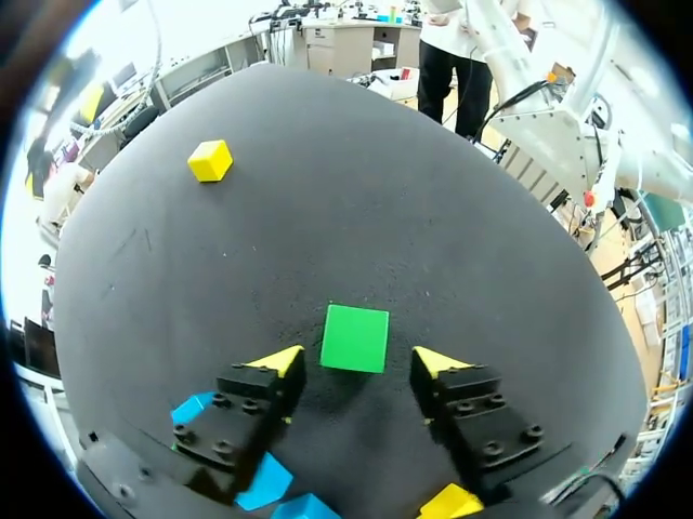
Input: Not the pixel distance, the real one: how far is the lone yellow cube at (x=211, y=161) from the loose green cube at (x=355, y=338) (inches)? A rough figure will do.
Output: ~8 in
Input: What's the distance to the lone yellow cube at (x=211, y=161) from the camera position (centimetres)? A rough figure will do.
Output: ~16 cm
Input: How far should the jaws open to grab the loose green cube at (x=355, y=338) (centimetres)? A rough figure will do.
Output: ~3 cm
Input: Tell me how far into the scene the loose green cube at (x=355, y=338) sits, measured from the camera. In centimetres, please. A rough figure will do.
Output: ~10 cm
